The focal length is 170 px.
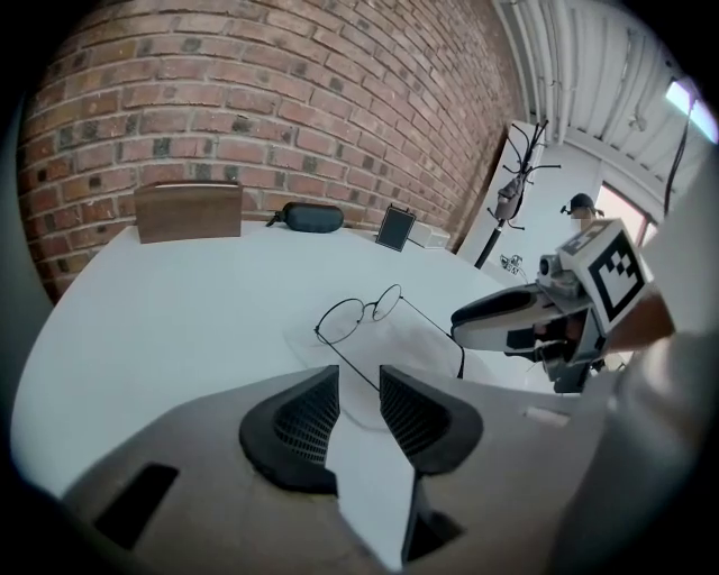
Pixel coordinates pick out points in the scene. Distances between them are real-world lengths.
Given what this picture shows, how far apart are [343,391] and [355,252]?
0.32 metres

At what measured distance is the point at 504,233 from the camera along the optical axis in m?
1.13

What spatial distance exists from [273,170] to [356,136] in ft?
0.86

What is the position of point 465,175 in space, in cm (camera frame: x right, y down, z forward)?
(66.6, -68.2, 86.0)

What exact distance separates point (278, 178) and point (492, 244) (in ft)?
3.82

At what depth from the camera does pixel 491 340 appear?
4.98 inches

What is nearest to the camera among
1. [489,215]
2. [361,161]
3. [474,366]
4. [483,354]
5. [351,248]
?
[474,366]

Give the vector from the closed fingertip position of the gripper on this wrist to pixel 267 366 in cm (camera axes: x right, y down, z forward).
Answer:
(-8.7, 1.9, 1.8)

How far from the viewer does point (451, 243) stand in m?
1.27

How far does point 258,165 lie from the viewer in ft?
1.04

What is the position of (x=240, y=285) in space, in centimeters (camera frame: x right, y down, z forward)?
(-15.2, 0.3, 19.1)

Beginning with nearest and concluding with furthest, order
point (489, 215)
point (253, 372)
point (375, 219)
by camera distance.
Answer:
point (253, 372), point (375, 219), point (489, 215)

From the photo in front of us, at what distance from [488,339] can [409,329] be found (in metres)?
0.11

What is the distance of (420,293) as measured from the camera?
32.9 centimetres

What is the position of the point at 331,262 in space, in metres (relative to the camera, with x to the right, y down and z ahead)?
(-0.053, -0.041, 0.320)

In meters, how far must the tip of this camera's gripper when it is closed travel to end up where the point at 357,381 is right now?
0.05

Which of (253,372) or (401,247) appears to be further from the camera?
(401,247)

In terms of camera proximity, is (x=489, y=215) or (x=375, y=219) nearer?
(x=375, y=219)

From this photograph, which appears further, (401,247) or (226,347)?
(401,247)

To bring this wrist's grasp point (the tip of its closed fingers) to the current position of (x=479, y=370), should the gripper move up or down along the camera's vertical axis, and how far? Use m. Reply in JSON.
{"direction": "down", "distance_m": 0.073}

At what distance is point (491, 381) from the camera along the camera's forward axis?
0.625 feet

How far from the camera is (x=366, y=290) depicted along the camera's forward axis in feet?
0.91

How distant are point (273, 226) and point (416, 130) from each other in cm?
62.0

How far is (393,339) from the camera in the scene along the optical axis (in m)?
0.21

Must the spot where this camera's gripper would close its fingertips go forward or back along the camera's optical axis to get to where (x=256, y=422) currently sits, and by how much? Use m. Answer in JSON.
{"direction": "back", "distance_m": 0.065}

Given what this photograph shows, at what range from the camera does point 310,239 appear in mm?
379

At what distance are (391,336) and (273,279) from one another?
17.9 cm
